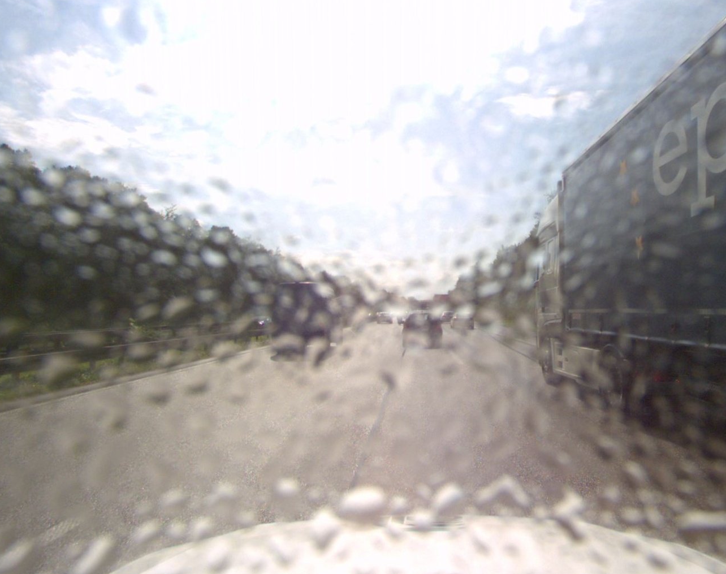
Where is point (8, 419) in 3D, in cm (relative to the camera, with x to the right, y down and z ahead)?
(-502, 190, 830)

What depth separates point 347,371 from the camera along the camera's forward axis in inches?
537

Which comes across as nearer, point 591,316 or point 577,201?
point 591,316

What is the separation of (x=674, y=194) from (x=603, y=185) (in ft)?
7.04

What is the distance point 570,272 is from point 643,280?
12.0 ft

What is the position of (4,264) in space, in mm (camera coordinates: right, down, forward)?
(-29989, -1758, 49599)

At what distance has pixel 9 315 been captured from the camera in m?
50.3

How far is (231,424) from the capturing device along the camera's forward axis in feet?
25.1

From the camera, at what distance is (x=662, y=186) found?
18.7 ft

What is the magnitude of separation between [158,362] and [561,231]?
12015 millimetres

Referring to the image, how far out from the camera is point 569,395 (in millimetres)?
9087

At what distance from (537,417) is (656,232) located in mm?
2952

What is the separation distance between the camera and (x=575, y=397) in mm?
8778

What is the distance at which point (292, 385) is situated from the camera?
11.4 metres

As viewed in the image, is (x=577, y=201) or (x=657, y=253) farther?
(x=577, y=201)

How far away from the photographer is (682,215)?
5.17 meters

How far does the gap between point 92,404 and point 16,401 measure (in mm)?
1887

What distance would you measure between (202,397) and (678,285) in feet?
26.4

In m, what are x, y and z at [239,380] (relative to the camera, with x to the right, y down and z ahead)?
(-2.61, 2.03, 12.14)

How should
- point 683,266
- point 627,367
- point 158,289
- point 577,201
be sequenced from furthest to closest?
point 158,289 > point 577,201 > point 627,367 > point 683,266

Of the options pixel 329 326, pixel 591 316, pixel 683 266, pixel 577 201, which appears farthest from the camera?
pixel 329 326

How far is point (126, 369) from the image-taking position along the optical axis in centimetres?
1467

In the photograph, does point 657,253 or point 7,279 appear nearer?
point 657,253
